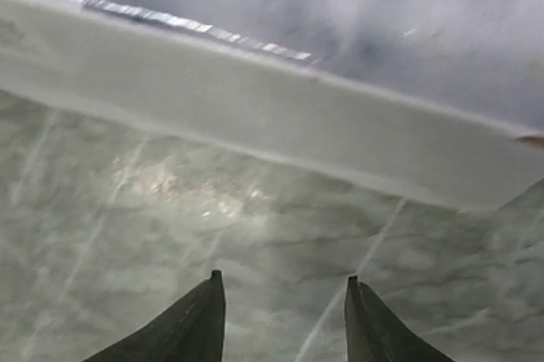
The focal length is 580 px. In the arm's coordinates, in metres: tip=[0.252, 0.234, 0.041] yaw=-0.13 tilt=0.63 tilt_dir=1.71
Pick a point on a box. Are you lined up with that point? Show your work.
Box: at (422, 34)
Going straight down, the gripper lands at: (306, 258)
Offset right in the image ≈ 0.033 m
Offset up in the image ≈ 0.062 m
Image right, in the arm's axes = (cos(yaw), sin(yaw)) = (cos(-0.13), sin(-0.13)) = (0.992, -0.130)
Image up, in the arm's axes = (-sin(yaw), cos(yaw)) = (0.130, 0.992)
Move = offset right * image right + offset up * image up = 0.033 * (0.992, -0.130) + 0.062 * (0.130, 0.992) = (0.041, 0.057) m
Goal = tip + move = (0.252, 0.234) + (0.041, 0.057) = (0.293, 0.291) m
Distance to move = sqrt(0.041^2 + 0.057^2) = 0.070 m
Lined up (within 0.02 m)? 0.070 >= 0.02, so no
